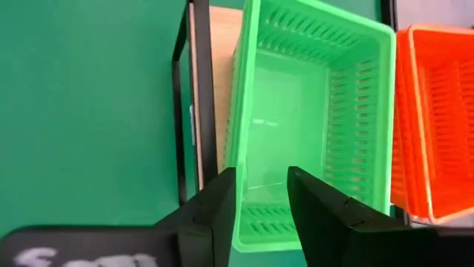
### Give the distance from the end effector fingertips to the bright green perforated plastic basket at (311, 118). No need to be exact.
5 in

